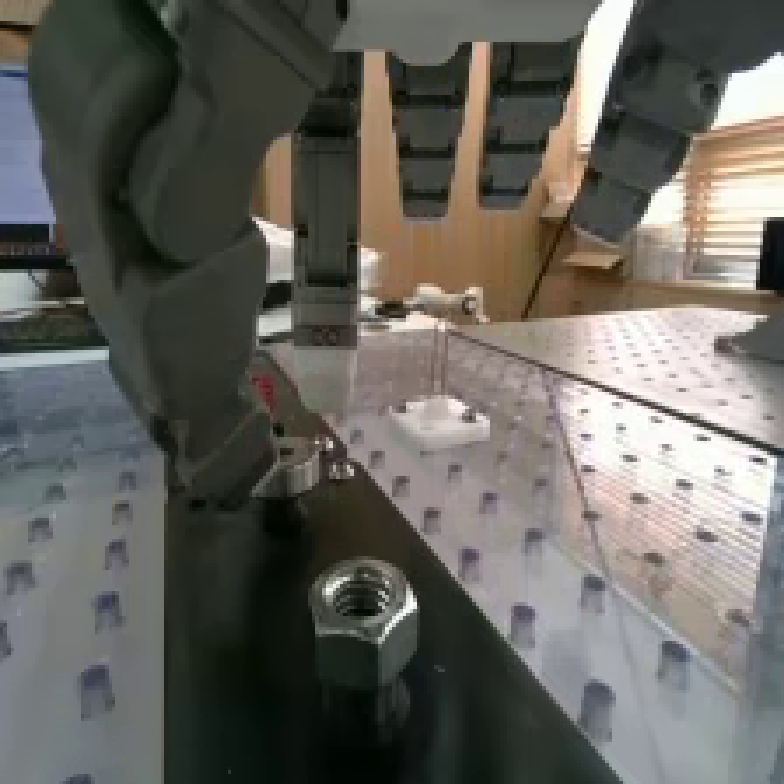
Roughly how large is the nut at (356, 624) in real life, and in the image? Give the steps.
Real size ~ 1.8 cm
Endpoints: (316, 624), (418, 624)
Apparent size = 418 - 316 = 102 px
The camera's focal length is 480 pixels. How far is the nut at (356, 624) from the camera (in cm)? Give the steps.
Distance = focal length * real size / apparent size = 480 * 1.8 / 102 = 8.5 cm
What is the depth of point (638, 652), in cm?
11.1
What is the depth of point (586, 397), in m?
0.282
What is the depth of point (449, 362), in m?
0.357
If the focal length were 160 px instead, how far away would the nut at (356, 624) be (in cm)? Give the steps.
Distance = focal length * real size / apparent size = 160 * 1.8 / 102 = 2.8 cm
